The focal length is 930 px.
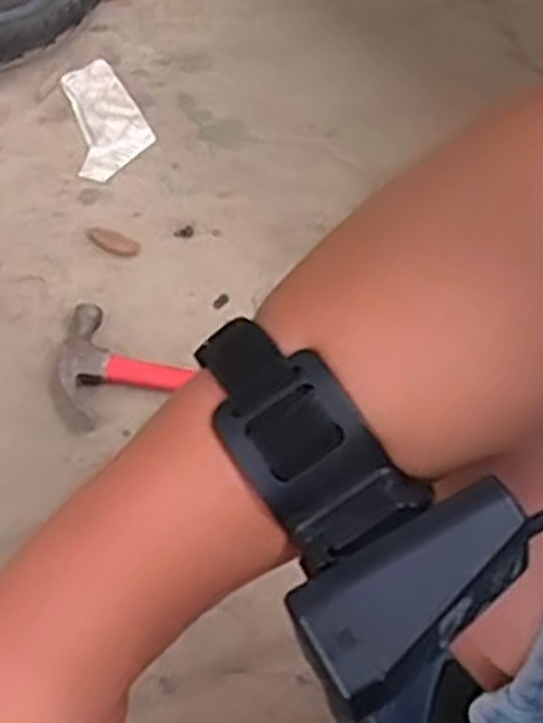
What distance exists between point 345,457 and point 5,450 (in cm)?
56.1

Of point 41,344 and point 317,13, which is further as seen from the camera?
point 317,13

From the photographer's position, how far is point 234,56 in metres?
1.01

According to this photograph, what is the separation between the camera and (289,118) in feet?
3.26

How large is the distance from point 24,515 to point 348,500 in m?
0.53

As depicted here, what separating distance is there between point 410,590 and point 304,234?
0.68m

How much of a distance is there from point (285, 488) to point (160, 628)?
52 mm

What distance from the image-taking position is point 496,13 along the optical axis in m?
1.13

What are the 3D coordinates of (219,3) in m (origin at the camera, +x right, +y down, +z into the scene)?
(-0.060, -0.425, 1.058)

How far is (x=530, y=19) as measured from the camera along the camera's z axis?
1138 millimetres

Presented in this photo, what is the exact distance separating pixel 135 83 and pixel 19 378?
0.38 m

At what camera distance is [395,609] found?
0.861 feet

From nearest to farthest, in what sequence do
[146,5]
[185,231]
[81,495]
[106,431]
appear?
[81,495] < [106,431] < [185,231] < [146,5]

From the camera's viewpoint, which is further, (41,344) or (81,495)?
(41,344)

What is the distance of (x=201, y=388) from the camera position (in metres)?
0.28

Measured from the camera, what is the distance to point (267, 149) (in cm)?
97.3

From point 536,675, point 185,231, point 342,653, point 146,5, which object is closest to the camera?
point 342,653

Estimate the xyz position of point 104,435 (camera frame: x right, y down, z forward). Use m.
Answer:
(-0.141, 0.062, 0.793)

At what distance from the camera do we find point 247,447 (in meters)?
0.27

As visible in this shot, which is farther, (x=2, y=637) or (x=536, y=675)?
(x=536, y=675)

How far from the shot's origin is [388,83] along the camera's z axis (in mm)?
1039

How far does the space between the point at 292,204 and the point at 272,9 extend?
27.4cm

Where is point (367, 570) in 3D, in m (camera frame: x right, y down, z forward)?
(0.025, 0.055, 0.267)
